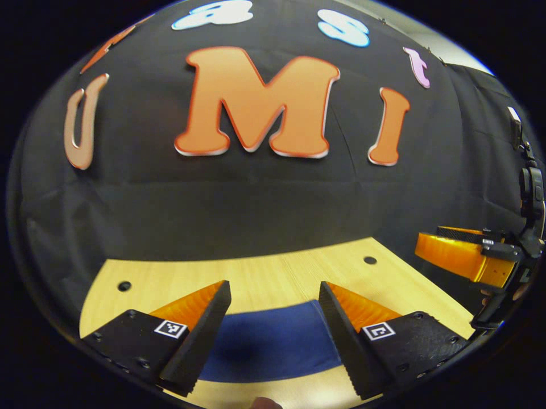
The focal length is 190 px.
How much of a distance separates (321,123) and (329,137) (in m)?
0.05

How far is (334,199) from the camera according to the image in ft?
1.93

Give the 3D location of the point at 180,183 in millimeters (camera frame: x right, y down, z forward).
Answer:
(-238, -63, 421)

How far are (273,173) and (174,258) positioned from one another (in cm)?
47.1

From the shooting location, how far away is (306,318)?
36.3 cm

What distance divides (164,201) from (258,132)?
0.32m

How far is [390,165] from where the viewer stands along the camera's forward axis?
58.2 cm

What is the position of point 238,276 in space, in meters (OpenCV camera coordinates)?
(-0.114, 0.266, 0.545)

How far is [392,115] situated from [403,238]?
71.9 centimetres

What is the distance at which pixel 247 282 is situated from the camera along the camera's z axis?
1.709 ft

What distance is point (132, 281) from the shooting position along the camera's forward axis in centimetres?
41.9

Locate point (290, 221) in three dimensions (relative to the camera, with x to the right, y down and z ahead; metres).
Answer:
(0.056, 0.064, 0.588)

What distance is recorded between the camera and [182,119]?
33.7 centimetres

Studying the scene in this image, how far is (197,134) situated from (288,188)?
11.56 inches

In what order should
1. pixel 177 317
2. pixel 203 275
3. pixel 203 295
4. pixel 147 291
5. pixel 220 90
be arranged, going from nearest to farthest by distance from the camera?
pixel 177 317 < pixel 203 295 < pixel 220 90 < pixel 147 291 < pixel 203 275

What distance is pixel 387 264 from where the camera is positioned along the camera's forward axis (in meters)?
0.61

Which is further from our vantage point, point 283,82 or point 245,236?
point 245,236

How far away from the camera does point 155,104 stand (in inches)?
11.58

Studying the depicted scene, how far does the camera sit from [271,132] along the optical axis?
407 millimetres

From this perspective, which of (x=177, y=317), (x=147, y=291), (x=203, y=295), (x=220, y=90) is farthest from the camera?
(x=147, y=291)

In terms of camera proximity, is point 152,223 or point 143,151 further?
point 152,223

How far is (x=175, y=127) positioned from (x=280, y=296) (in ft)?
1.89

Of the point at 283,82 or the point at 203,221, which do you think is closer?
the point at 283,82
